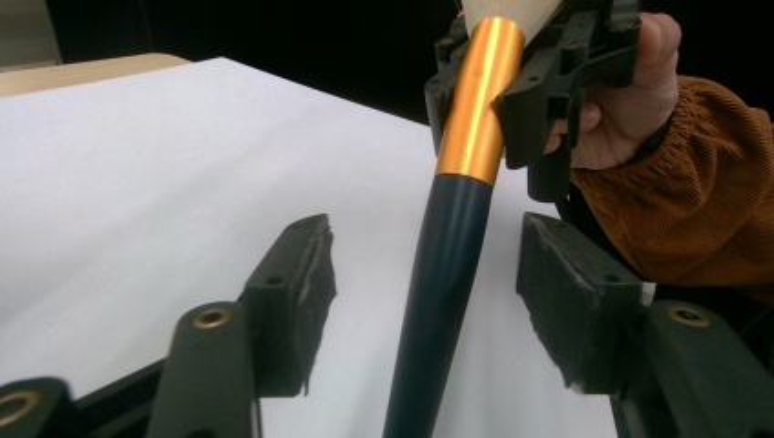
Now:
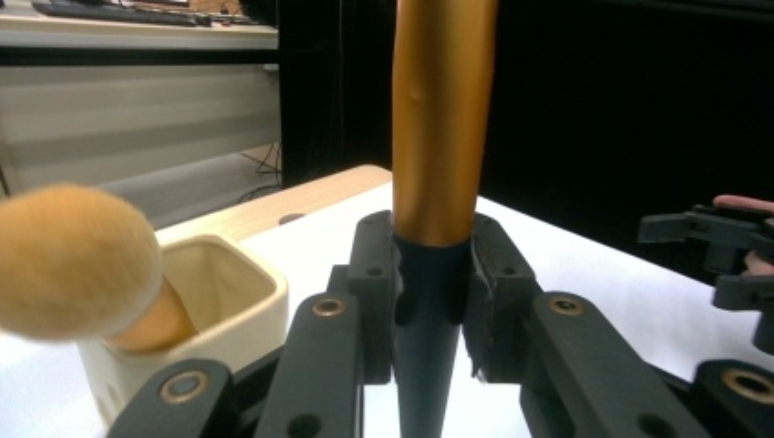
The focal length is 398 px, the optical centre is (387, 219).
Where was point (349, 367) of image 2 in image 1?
on the gripper
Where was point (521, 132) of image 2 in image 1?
[350, 33]
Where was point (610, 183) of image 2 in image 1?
hidden
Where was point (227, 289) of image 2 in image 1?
out of view
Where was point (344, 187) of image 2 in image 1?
[116, 71]
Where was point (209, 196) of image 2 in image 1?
out of view
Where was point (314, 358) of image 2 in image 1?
on the gripper
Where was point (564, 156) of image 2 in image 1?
[394, 58]
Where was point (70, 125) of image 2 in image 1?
out of view
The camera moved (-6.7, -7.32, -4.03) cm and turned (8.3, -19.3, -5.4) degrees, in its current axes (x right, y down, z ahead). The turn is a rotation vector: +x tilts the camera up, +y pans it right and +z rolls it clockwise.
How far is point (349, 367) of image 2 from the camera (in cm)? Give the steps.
Match in image 1: it moves with the camera, so can't triangulate
Estimated depth ≈ 5.5 cm
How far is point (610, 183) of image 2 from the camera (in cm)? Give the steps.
Match in image 1: hidden, so can't triangulate
Estimated depth ≈ 89.7 cm
